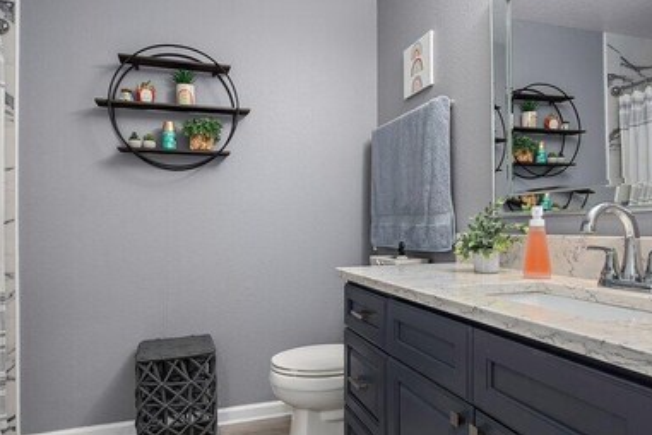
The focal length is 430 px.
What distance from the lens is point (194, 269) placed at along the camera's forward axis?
217cm

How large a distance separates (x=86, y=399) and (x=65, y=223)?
85cm

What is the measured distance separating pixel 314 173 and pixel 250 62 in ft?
2.16

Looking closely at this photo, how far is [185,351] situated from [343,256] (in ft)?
3.27

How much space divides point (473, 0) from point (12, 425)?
8.79 feet

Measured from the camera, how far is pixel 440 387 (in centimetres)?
96

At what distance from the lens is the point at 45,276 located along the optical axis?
1.96 meters

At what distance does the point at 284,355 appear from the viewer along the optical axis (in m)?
1.83

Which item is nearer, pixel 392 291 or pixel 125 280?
pixel 392 291

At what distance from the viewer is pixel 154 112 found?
214cm

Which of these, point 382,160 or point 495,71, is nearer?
point 495,71

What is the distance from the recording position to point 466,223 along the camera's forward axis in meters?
1.82

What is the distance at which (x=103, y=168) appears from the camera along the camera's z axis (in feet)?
6.78

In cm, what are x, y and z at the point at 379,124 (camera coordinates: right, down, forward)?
(30, -52, 255)

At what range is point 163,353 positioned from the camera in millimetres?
1836

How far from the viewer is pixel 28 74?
200 centimetres

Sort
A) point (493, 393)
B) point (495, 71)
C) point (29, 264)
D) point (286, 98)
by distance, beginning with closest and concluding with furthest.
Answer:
point (493, 393) < point (495, 71) < point (29, 264) < point (286, 98)

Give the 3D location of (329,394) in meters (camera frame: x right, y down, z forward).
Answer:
(0.01, 0.71, 1.68)

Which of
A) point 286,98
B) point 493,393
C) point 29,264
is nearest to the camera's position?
point 493,393

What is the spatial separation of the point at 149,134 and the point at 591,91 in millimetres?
1810

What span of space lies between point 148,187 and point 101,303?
0.61 m

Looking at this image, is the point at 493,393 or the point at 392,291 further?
the point at 392,291

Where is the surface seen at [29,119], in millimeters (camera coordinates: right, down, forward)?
(-1362, -442, 1985)
